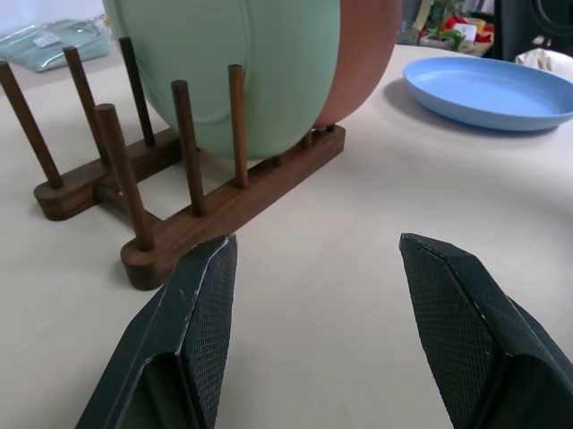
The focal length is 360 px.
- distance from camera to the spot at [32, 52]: 514 mm.
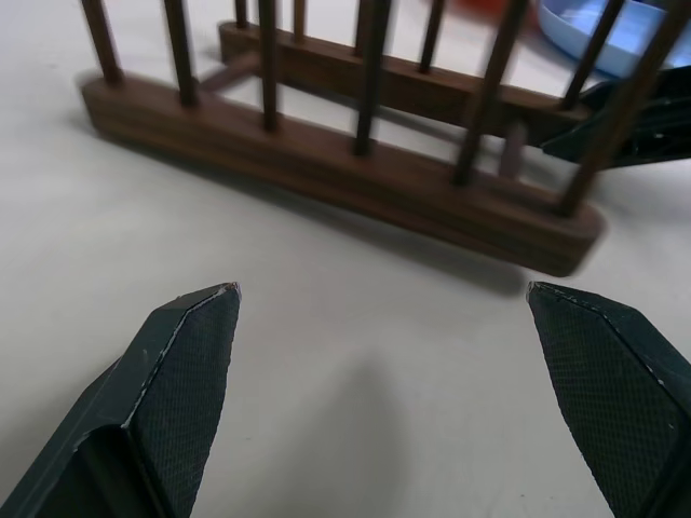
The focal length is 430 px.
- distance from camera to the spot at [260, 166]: 177 mm.
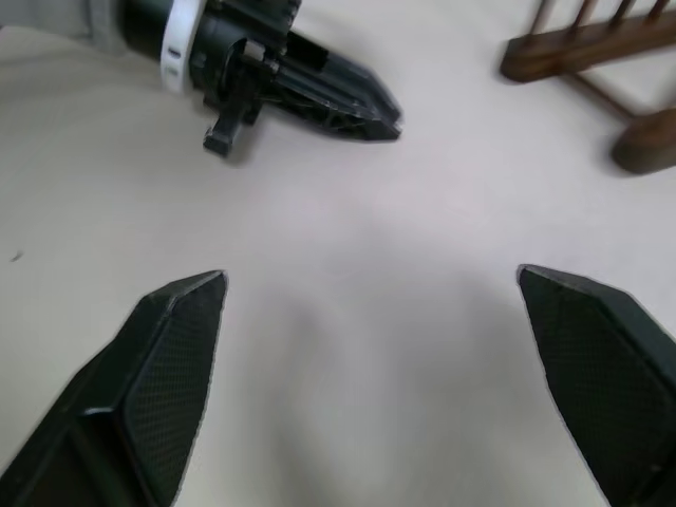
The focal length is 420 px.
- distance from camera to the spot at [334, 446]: 132 mm.
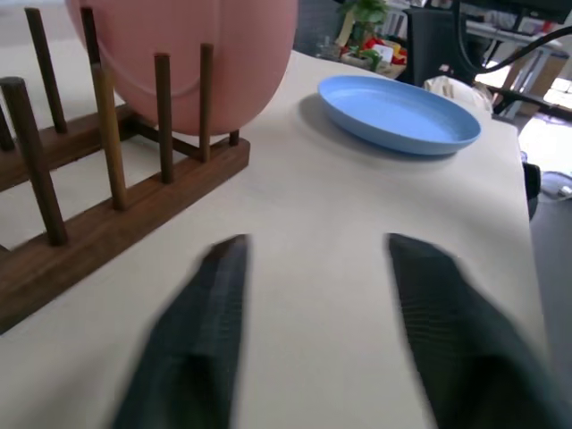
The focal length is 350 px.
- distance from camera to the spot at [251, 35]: 213 mm.
